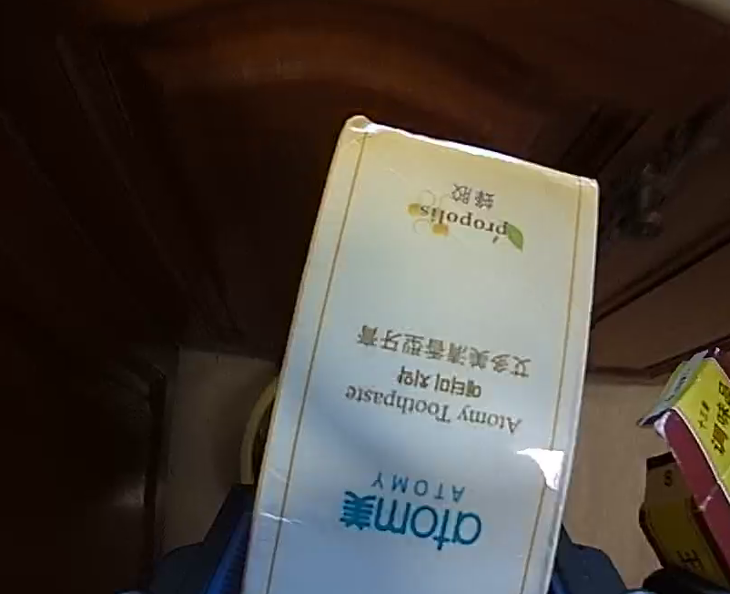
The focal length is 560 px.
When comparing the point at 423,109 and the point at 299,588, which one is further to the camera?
the point at 423,109

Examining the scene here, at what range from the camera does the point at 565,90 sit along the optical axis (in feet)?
0.745

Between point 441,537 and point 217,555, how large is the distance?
0.131ft

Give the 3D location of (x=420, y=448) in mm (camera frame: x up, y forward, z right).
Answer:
(-25, 90, 9)

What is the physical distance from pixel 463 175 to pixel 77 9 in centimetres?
20.3

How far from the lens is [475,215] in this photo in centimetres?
10.3

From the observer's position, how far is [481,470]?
0.289 ft

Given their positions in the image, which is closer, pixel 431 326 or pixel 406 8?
pixel 431 326

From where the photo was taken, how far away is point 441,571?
84 mm

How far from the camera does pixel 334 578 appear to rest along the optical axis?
84mm

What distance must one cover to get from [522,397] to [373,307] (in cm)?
3.0

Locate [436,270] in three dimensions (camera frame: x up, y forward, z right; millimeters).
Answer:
(5, 100, 13)

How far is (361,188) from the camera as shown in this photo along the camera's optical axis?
0.105 meters

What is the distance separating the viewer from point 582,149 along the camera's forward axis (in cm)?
26.7

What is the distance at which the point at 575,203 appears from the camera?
104 mm

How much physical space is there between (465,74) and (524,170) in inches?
5.67

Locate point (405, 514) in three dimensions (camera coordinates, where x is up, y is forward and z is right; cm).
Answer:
(-3.5, 8.7, 0.6)

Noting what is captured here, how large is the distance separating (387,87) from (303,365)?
18.4 cm

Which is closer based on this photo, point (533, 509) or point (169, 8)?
point (533, 509)

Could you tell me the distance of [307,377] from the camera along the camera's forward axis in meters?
0.095
